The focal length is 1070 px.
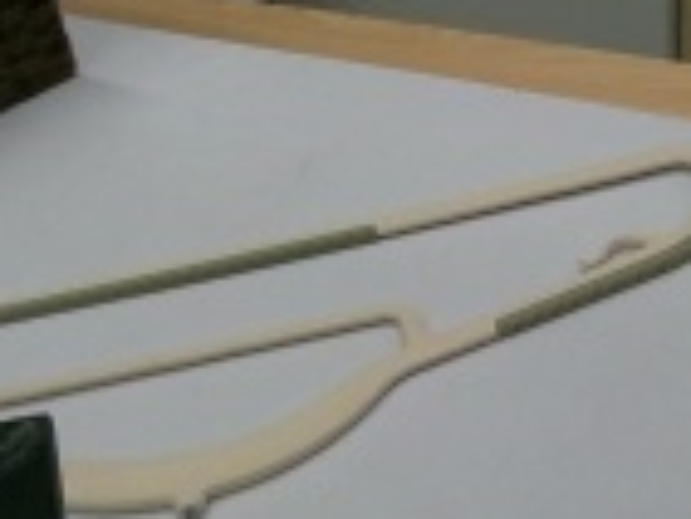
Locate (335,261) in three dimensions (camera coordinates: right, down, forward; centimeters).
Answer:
(-0.2, 0.2, 39.4)

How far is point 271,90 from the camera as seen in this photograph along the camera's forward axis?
1.752ft

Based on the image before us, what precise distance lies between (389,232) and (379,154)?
0.069 meters

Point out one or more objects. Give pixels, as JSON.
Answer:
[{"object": "hanger", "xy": [169, 325]}]

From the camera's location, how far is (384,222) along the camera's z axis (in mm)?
405

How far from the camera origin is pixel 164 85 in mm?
559

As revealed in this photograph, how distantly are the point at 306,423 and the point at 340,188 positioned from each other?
0.145m

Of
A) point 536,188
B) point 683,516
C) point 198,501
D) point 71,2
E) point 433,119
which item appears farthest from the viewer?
point 71,2

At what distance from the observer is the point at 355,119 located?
0.491m

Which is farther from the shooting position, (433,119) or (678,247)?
(433,119)

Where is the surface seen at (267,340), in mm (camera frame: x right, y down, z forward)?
(-25, 27, 357)

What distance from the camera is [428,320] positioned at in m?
0.352

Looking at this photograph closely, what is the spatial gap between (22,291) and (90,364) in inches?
2.51

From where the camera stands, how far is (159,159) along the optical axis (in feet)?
1.601

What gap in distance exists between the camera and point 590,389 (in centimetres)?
30.8

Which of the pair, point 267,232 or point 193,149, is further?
point 193,149

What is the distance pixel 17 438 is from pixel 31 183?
42.0 cm

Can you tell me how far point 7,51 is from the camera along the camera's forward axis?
1.820 ft
